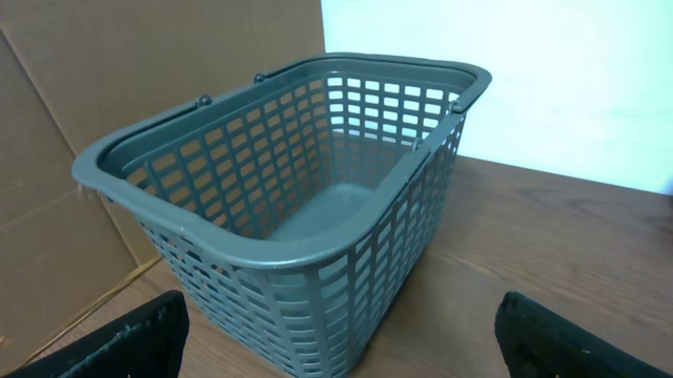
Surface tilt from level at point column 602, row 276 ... 0°
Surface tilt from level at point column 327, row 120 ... 90°
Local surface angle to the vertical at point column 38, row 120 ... 1°
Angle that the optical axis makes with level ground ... 35°
